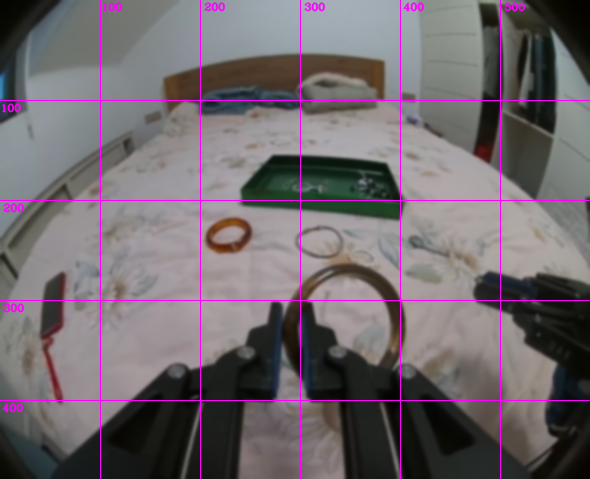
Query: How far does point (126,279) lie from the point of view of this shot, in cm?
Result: 30.0 centimeters.
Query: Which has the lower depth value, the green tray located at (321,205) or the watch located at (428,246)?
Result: The watch.
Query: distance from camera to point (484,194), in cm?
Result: 45.3 centimeters.
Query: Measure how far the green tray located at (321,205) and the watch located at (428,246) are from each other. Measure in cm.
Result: 19.8 centimeters.
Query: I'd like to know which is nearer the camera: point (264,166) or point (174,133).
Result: Point (264,166).
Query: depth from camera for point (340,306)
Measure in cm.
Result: 25.1 centimeters.
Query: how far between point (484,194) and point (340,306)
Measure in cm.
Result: 56.7 centimeters.
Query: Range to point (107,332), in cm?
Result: 22.7 centimeters.
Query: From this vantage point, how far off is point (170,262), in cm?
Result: 32.2 centimeters.
